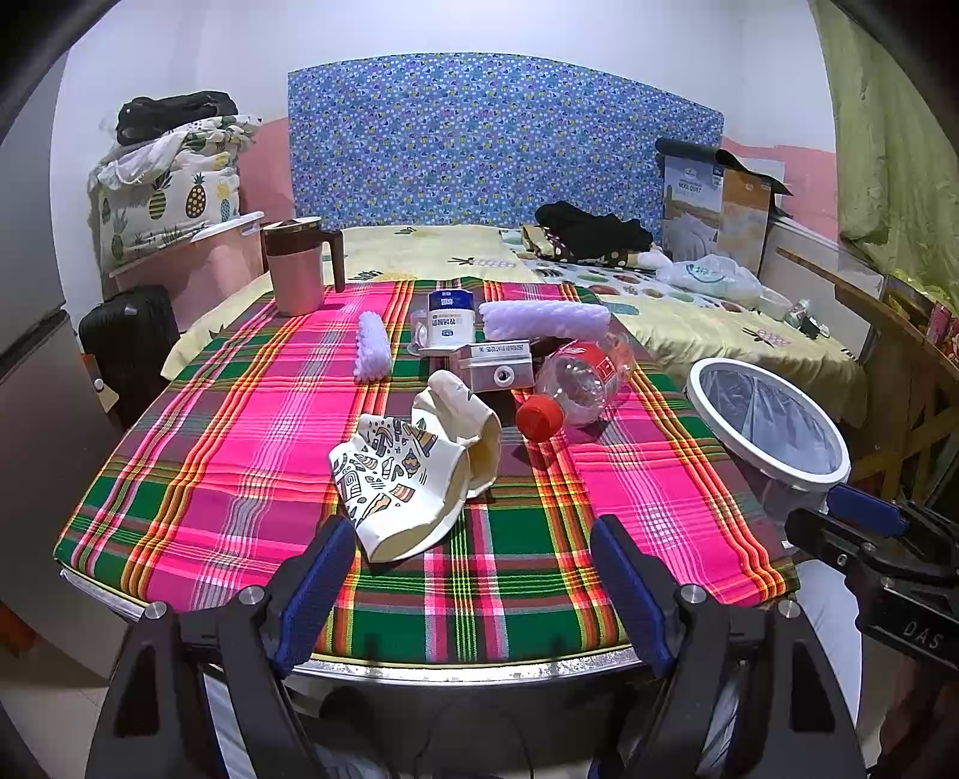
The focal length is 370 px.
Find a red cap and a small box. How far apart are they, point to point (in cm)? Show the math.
Red cap: pixel (540, 414), depth ≈ 23.6 cm
Small box: pixel (487, 366), depth ≈ 26.6 cm
Offset across the image ≈ 4.9 cm
Depth offset = 26.6 − 23.6 = 3.0 cm
Distance = √(offset across the image² + depth offset²) = √(4.9² + 3.0²) = 5.7 cm
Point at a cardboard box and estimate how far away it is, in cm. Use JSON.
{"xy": [717, 204], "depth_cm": 93.3}
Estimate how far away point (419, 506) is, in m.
0.205
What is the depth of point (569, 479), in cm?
24.7
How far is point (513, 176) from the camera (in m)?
1.256
